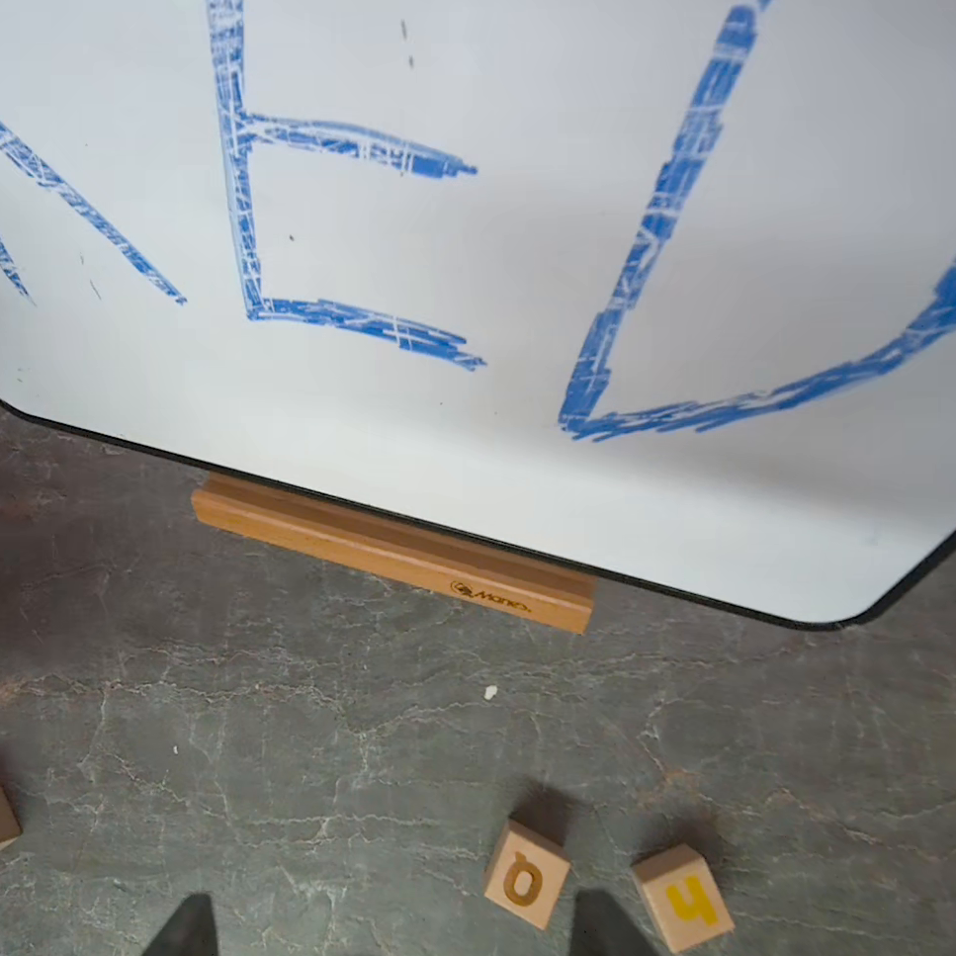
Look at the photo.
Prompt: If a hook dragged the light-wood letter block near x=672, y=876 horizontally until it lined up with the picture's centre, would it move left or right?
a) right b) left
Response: b)

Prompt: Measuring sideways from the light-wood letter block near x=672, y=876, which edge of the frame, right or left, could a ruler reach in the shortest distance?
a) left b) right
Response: b)

